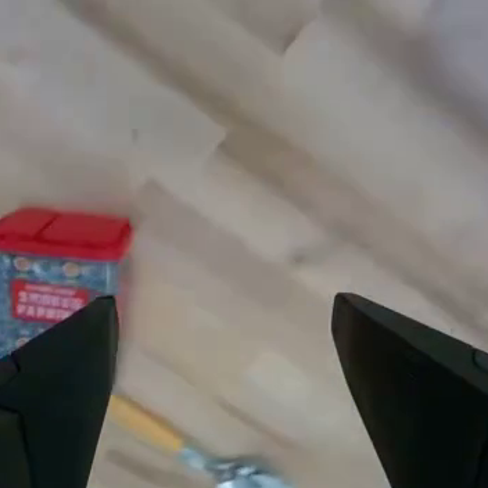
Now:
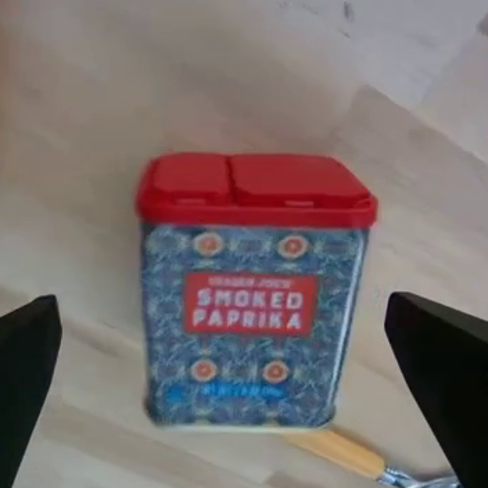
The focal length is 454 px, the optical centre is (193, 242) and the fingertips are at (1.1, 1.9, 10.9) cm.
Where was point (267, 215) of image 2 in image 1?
[53, 249]
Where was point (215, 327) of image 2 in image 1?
[30, 317]
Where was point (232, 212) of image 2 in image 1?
[33, 245]
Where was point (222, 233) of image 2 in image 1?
[29, 258]
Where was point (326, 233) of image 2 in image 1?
[88, 262]
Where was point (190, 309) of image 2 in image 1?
[15, 304]
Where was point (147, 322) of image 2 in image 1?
out of view
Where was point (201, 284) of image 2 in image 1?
[20, 289]
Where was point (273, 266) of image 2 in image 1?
[61, 281]
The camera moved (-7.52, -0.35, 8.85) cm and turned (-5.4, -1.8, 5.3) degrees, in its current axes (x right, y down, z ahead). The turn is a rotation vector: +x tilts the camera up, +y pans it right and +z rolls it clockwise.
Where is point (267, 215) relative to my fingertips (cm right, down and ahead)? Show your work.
In image 1: (53, 249)
Lens distortion: small
Without the rotation = (53, 249) rotated by (5.4, 1.8, -5.3) degrees = (68, 219)
Disparity in x = 68 - 267 = -199 px
Pixels from centre = 68 - 193 = -125 px
Depth = (focal length * move right - pixels from centre * move ahead) / disparity = (454 * (-7.52) - (-125) * 8.85) / (-199) = (-3414.08 - (-1106.25)) / (-199) = -2307.83 / (-199) = 11.6 cm
Right of the camera = (x - centre x) * depth / focal length = (267 - 193) * 11.6 / 454 = 1.9 cm
Down from the camera = (y - centre y) * depth / focal length = (215 - 242) * 11.6 / 454 = -0.7 cm
From the fingertips = (right, down, depth) - fingertips = (1.9, -0.7, 11.6) - (1.1, 1.9, 10.9) = (0.8, -2.6, 0.7) cm
Between the fingers? no
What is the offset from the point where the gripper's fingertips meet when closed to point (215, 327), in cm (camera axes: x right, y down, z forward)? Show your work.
In image 1: (30, 317)
Lens distortion: small
Without the rotation = (30, 317) rotated by (5.4, 1.8, -5.3) degrees = (53, 287)
Disparity in x = 53 - 215 = -162 px
Pixels from centre = 53 - 193 = -140 px
Depth = (focal length * move right - pixels from centre * move ahead) / disparity = (454 * (-7.52) - (-140) * 8.85) / (-162) = (-3414.08 - (-1239)) / (-162) = -2175.08 / (-162) = 13.4 cm
Right of the camera = (x - centre x) * depth / focal length = (215 - 193) * 13.4 / 454 = 0.6 cm
Down from the camera = (y - centre y) * depth / focal length = (327 - 242) * 13.4 / 454 = 2.5 cm
From the fingertips = (right, down, depth) - fingertips = (0.6, 2.5, 13.4) - (1.1, 1.9, 10.9) = (-0.5, 0.6, 2.5) cm
Between the fingers? no
